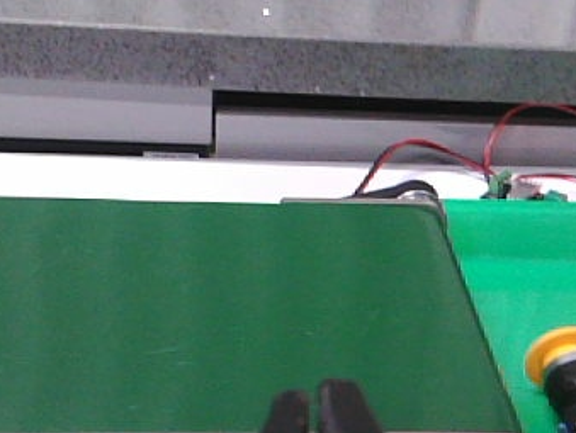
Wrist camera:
Say the depth of the surface at <72, 160>.
1: 0.32 m
2: 0.57 m
3: 1.03 m
2

The surface at <140, 345> nearer to the lens than the surface at <28, 116>?
1: Yes
2: No
1

Which of the two, the surface at <512, 241> or the surface at <51, 150>, is further from the camera?
1: the surface at <51, 150>
2: the surface at <512, 241>
1

What's the distance from my viewpoint to the surface at <41, 162>?
1: 1.06 m
2: 3.66 m
3: 0.57 m
4: 1.97 m
3

At what distance from the camera does the surface at <102, 80> appear?
1: 0.30 m
2: 0.54 m
2

